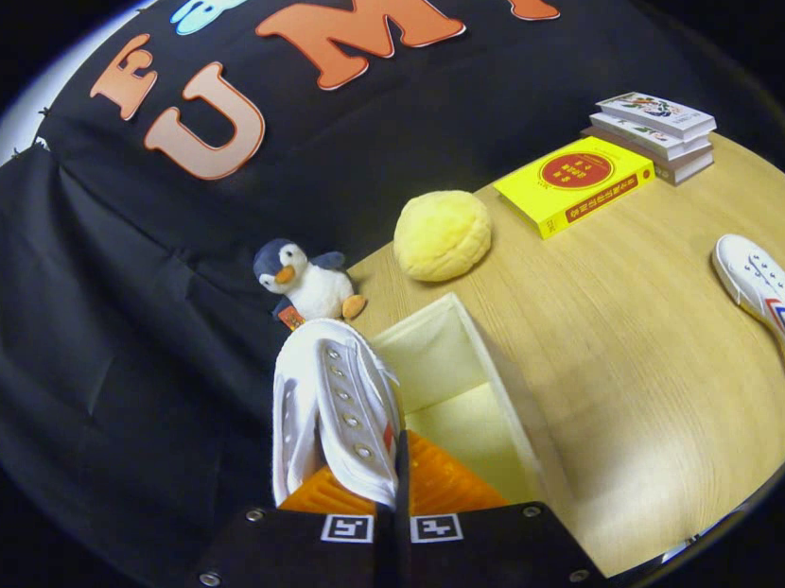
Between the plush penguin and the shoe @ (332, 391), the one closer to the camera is the shoe.
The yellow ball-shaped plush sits 419 mm from the camera.
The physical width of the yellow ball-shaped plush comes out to 143 mm.
